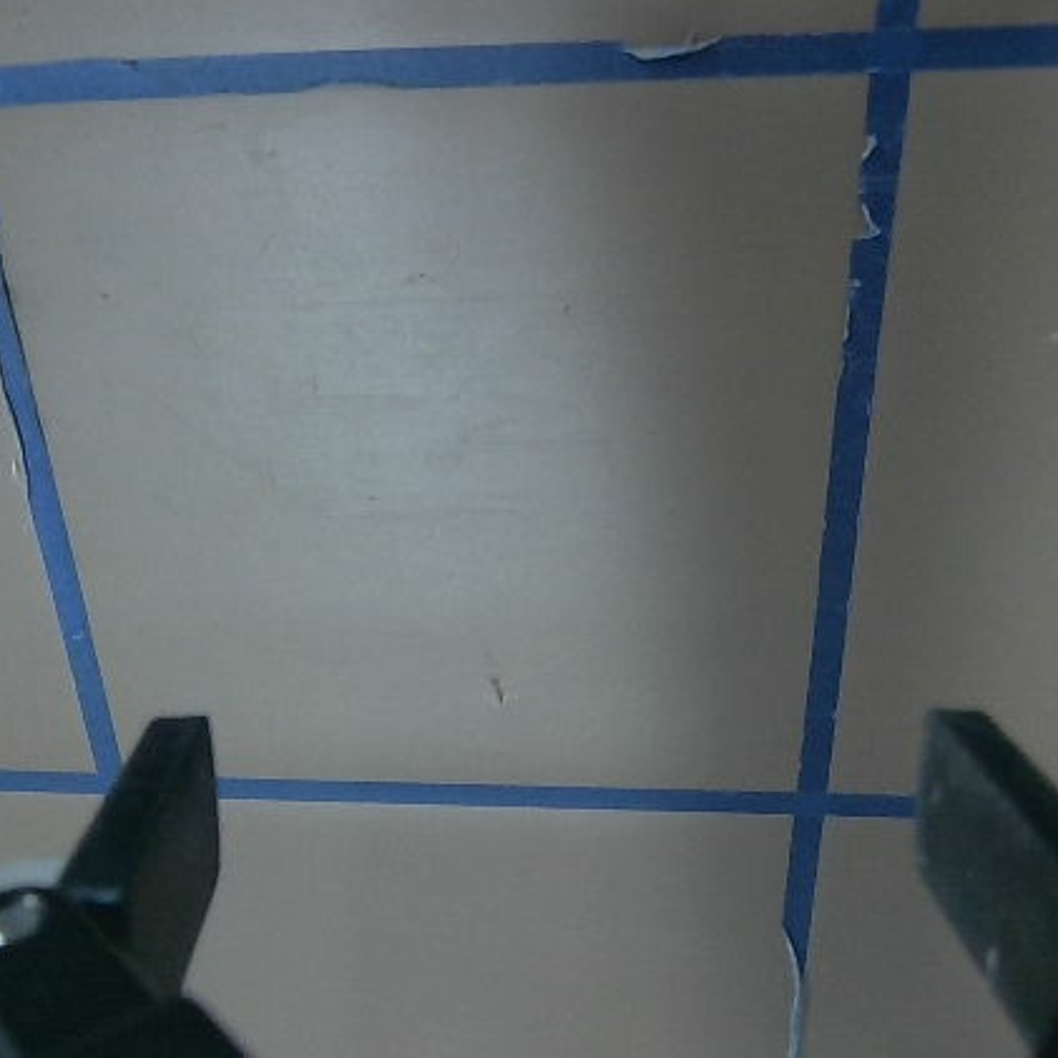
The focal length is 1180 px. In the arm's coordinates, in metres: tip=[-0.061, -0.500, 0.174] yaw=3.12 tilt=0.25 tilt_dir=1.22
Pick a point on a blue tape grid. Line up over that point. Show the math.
Blue tape grid: pixel (898, 51)
Going straight down, the gripper lands at: (587, 315)
Gap right in the picture ≈ 0.073 m
Gap up in the picture ≈ 0.067 m
Picture right, in the arm's axes = (cos(yaw), sin(yaw)) = (cos(3.12), sin(3.12)) = (-1.000, 0.022)
Picture up, in the arm's axes = (-sin(yaw), cos(yaw)) = (-0.022, -1.000)
Move = gap right × picture right + gap up × picture up = 0.073 × (-1.000, 0.022) + 0.067 × (-0.022, -1.000) = (-0.074, -0.065) m
Target = tip + move = (-0.061, -0.500) + (-0.074, -0.065) = (-0.135, -0.565) m
Length of the move = √((-0.074)² + (-0.065)²) = 0.098 m
Already lined up (within 0.02 m)? 0.098 ≥ 0.02, so no
